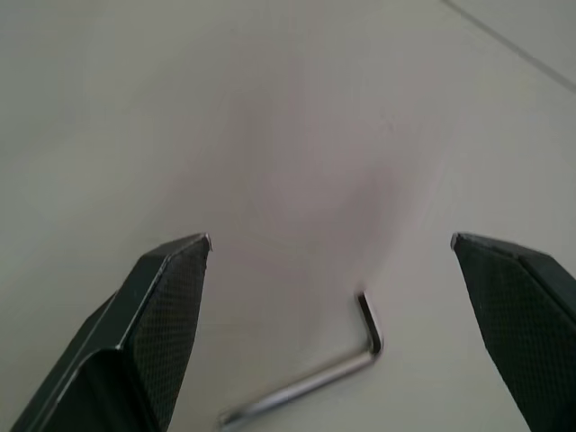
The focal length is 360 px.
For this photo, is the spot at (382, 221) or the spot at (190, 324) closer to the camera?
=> spot at (190, 324)
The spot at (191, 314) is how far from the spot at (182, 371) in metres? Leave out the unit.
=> 0.013
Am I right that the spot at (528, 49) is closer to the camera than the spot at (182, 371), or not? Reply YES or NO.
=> NO
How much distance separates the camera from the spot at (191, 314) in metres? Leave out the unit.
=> 0.085
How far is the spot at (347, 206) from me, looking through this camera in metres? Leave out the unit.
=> 0.155
